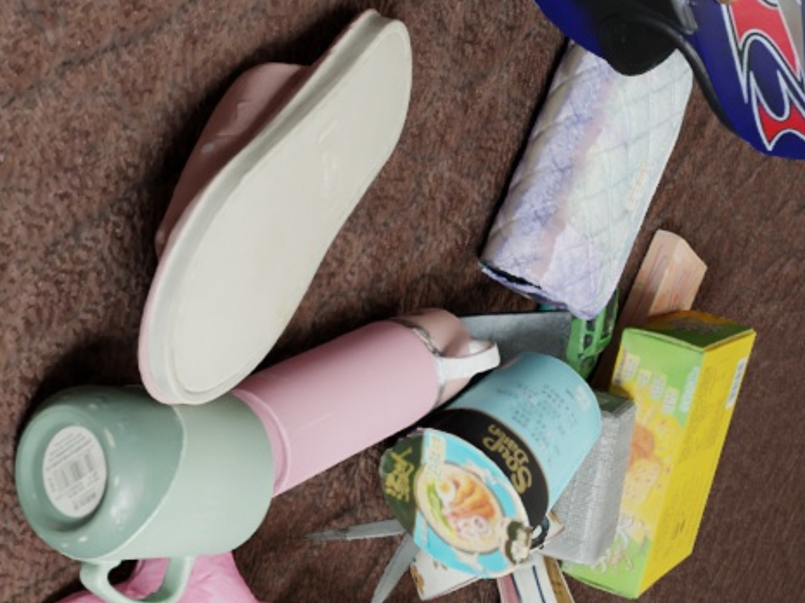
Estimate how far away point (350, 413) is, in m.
0.88
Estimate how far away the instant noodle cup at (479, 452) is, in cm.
100.0
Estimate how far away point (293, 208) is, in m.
0.77
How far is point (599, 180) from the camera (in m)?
1.03
